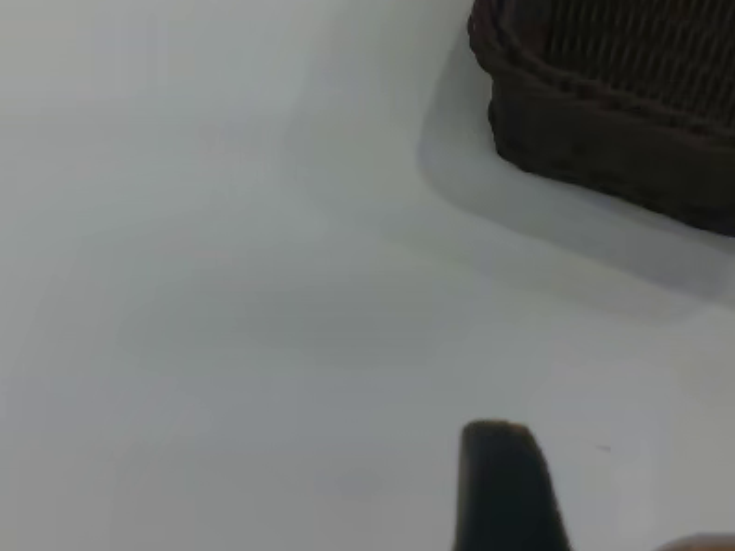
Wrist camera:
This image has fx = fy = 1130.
What's the z-distance of the spot at (x=420, y=242) from the camera in inches? Maybe 20.4 in.
Find the difference in distance from the camera, the spot at (x=670, y=93) versus the spot at (x=522, y=464). Measure in inches. 16.2 in, approximately.
Along the viewing direction, how far away is the spot at (x=28, y=112) in inches? About 20.8 in from the camera.
The spot at (x=522, y=464) from the spot at (x=420, y=242), distance in inches? Roughly 16.0 in.
For the log: distance between the spot at (x=546, y=375) and the spot at (x=594, y=175) in inches? 3.5 in or so.
What's the 3D distance the spot at (x=28, y=112) to the spot at (x=110, y=229) in inches? Just about 2.9 in.
Guess how far the spot at (x=110, y=229) is from the lens. Measure in inches. It's 20.1 in away.
From this vantage point, how far off is the spot at (x=594, y=175) in inches? Roughly 19.6 in from the viewpoint.
